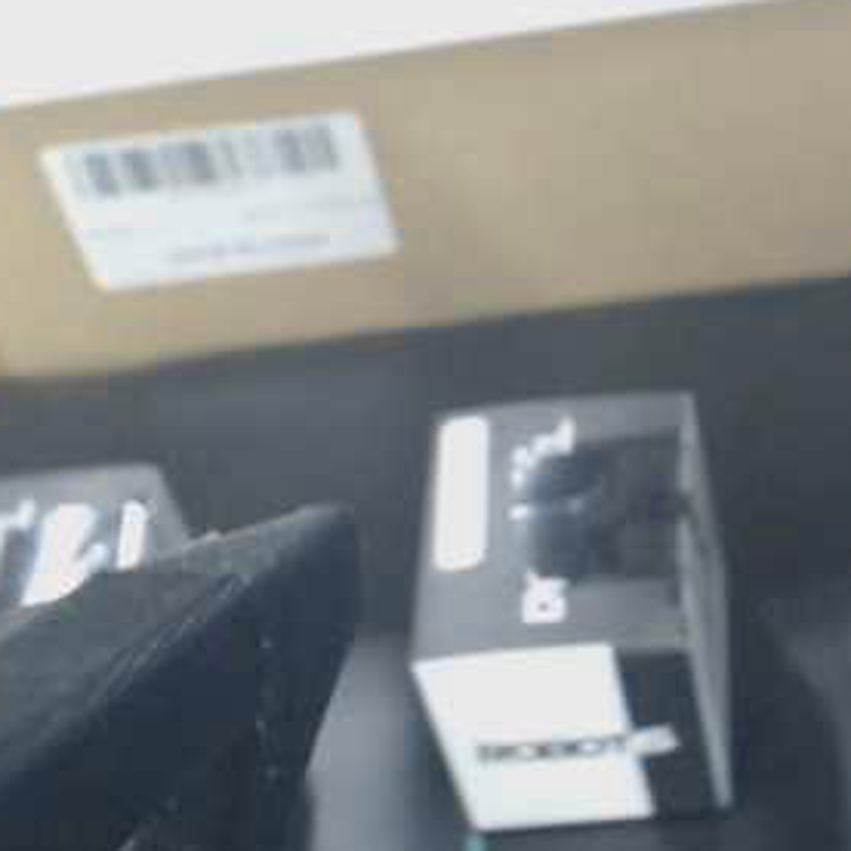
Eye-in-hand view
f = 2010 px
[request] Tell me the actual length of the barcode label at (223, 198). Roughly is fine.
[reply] Probably 7 centimeters.
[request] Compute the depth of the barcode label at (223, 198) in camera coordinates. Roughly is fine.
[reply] Maybe 44 centimeters.
